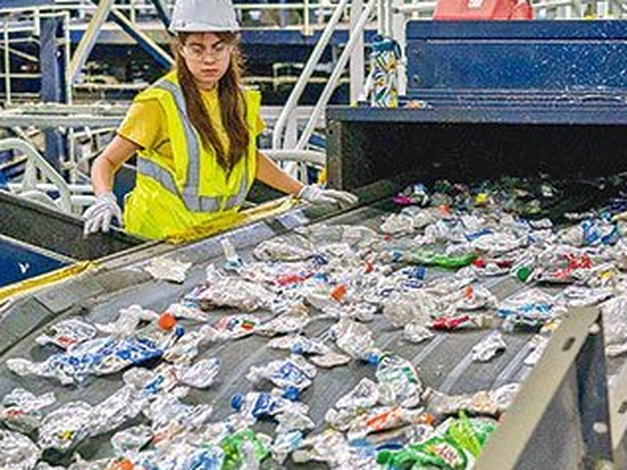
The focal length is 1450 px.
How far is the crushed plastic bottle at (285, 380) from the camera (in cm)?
329.1
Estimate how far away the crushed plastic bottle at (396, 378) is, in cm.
323.2
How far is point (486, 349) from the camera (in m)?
3.500
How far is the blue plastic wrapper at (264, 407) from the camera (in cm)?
311.9
